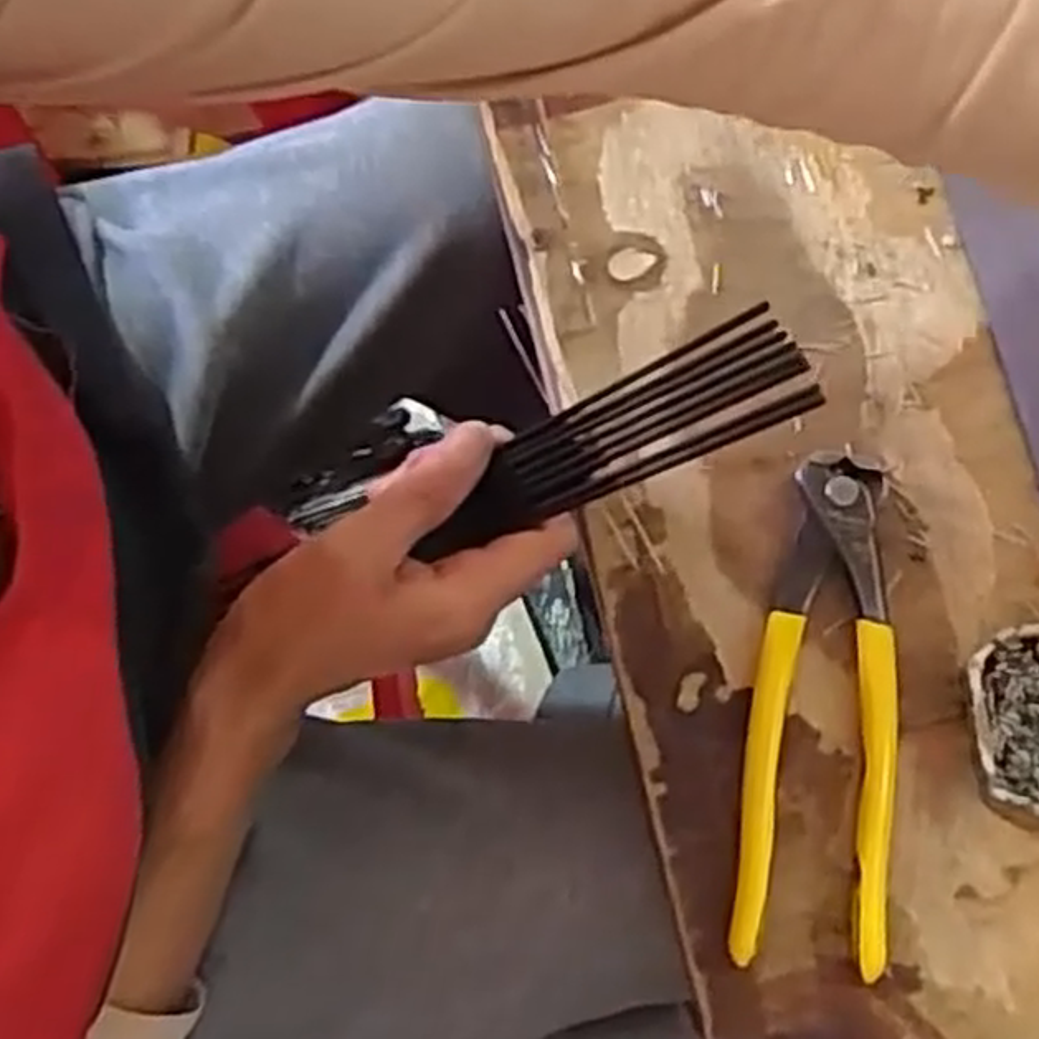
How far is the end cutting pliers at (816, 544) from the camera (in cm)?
38.6
